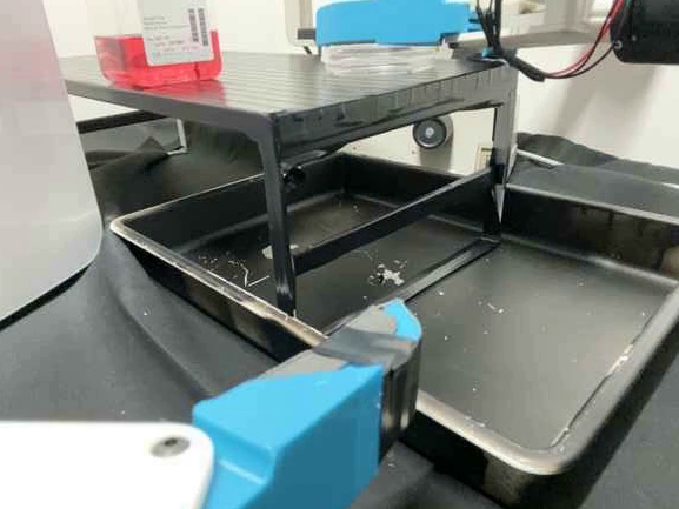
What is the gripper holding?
The gripper doesn't appear to be holding anything.

Find the difference in distance from the camera, point (232, 275) versus point (366, 71). Tell me briefly.
Just about 61 mm.

For this image, determine the depth of the dish located at (379, 57). Answer in a sentence.
That's 373 mm.

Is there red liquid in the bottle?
Yes, there is.

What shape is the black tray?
The black tray is rectangular with rounded corners.

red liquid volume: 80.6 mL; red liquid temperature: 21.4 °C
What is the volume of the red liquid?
80.6 mL

